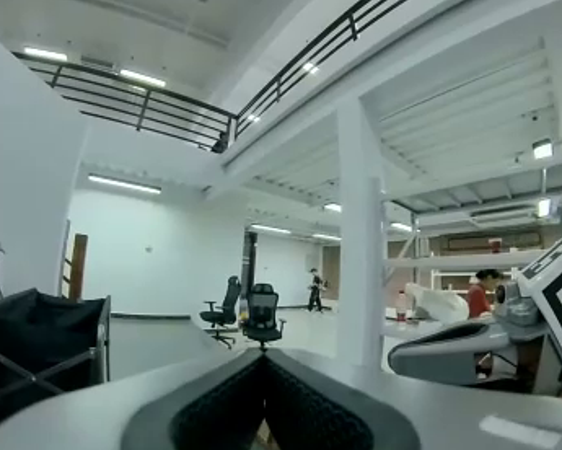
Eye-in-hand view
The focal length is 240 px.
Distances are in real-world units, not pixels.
- Euclidean distance the spot at pixel (290, 93) to the spot at pixel (294, 277): 4.8 metres
- Euclidean distance the spot at pixel (235, 339) to the spot at pixel (77, 204): 3.6 metres
- Euclidean distance the spot at pixel (109, 173) to the spot at pixel (114, 79): 1.6 metres
- range to the spot at pixel (294, 277): 6.2 metres
- the spot at pixel (77, 204) depth estimate: 3.4 metres
- depth reading for the spot at pixel (114, 79): 2.8 metres
